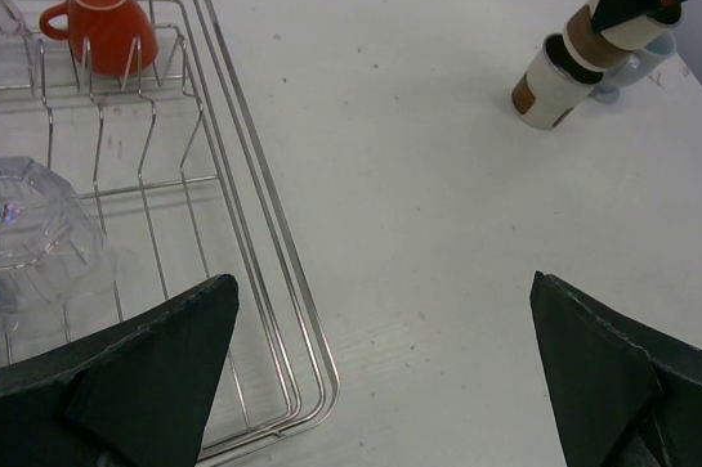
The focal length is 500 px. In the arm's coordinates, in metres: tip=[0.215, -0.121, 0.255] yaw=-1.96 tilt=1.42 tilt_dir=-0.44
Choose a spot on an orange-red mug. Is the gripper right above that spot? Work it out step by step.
Orange-red mug: pixel (106, 16)
Spot straight below the gripper: (282, 440)
Offset right in the picture ≈ -0.177 m
Offset up in the picture ≈ 0.273 m
Picture right, in the arm's axes = (cos(yaw), sin(yaw)) = (cos(-1.96), sin(-1.96)) = (-0.379, -0.925)
Picture up, in the arm's axes = (-sin(yaw), cos(yaw)) = (0.925, -0.379)
Move = offset right · picture right + offset up · picture up = -0.177 · (-0.379, -0.925) + 0.273 · (0.925, -0.379) = (0.320, 0.060) m
Goal = tip + move = (0.215, -0.121) + (0.320, 0.060) = (0.535, -0.061) m
Length of the move = √(0.320² + 0.060²) = 0.326 m
Lined up (within 0.02 m)? 0.326 ≥ 0.02, so no
